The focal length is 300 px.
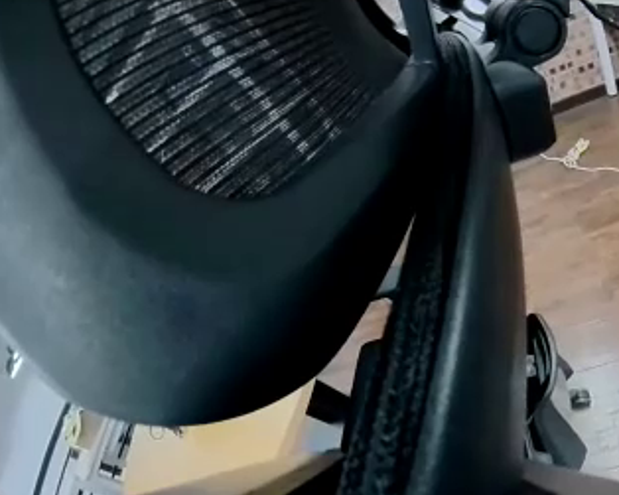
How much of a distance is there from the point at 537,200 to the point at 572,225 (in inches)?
12.06

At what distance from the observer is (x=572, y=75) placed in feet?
5.02

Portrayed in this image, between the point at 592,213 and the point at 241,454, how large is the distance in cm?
166.1

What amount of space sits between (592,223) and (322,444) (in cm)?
171.4

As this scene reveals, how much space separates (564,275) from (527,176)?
0.82 m

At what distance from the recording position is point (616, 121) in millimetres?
1240

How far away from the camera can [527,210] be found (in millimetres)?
1335

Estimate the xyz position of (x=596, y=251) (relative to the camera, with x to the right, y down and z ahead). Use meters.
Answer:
(1.188, -0.042, 0.893)

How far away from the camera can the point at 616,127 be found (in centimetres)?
121.6

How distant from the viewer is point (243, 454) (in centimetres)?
50.9

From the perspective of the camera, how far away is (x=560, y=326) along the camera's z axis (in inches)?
32.91

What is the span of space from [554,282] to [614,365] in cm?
44.5

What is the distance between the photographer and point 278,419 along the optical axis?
0.50 m

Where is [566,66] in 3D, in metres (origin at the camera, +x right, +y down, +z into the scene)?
(1.685, -1.431, 1.515)

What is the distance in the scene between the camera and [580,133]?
4.623ft

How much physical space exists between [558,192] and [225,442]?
1815 mm

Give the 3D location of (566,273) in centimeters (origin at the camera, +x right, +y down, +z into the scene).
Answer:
(106.4, 6.5, 94.7)

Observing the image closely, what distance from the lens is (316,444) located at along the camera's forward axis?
130.7 cm
